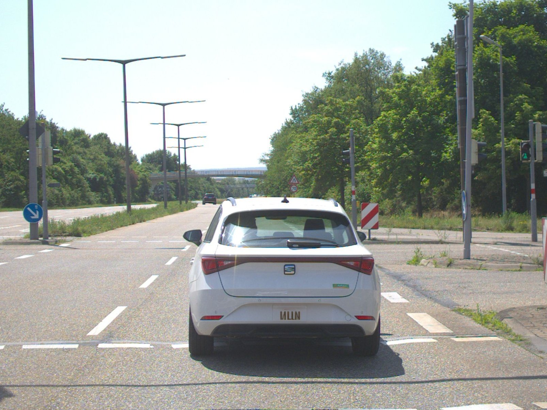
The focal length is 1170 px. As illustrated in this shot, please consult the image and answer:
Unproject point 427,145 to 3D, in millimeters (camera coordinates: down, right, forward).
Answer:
(-2969, 7770, 58865)

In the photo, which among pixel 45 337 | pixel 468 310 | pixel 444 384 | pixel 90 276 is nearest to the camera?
pixel 444 384

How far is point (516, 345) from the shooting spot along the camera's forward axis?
1138 cm

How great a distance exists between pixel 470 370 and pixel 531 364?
729mm

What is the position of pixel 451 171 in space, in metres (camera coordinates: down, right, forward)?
(-1.67, 9.05, 59.37)

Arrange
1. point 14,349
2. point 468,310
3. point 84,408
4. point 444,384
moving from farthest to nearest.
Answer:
point 468,310 → point 14,349 → point 444,384 → point 84,408

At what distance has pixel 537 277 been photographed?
20013 millimetres

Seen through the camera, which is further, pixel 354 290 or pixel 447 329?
pixel 447 329

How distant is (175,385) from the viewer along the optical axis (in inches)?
362

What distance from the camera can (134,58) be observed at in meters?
64.9

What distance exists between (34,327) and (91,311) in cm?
179

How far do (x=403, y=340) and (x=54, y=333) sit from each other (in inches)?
144

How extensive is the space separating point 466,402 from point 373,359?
5.93ft

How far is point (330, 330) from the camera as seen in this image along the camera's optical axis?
9550 millimetres

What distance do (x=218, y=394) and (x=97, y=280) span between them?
11.2 m

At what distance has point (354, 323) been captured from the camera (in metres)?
9.59

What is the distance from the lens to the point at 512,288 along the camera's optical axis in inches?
699

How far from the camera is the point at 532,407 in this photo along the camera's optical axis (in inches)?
324

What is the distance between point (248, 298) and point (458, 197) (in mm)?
55707

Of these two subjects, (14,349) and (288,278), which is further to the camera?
(14,349)

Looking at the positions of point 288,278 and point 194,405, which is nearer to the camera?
point 194,405

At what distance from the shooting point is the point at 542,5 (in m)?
57.7

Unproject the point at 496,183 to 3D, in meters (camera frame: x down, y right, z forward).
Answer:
(-1.10, 11.45, 60.11)
